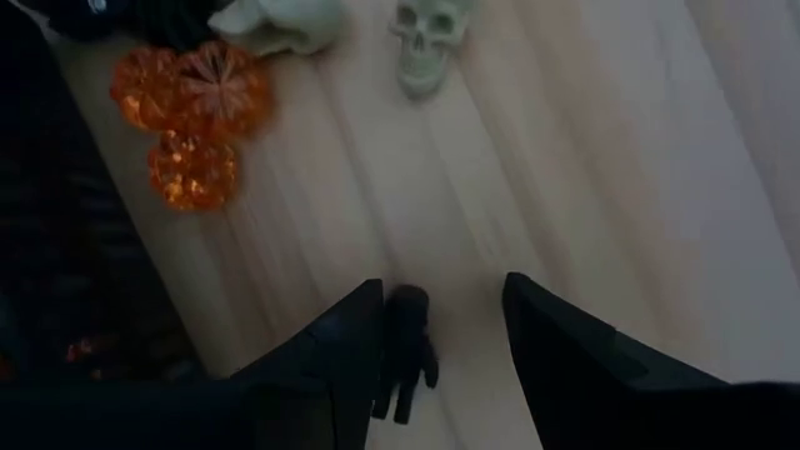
Query: My camera shows the small black trinket near (406, 350); should I move up or down in this frame to point straight at it?
Result: Down.
Query: Sideways adjustment for the small black trinket near (406, 350)?
Result: Left 1.0 cm.
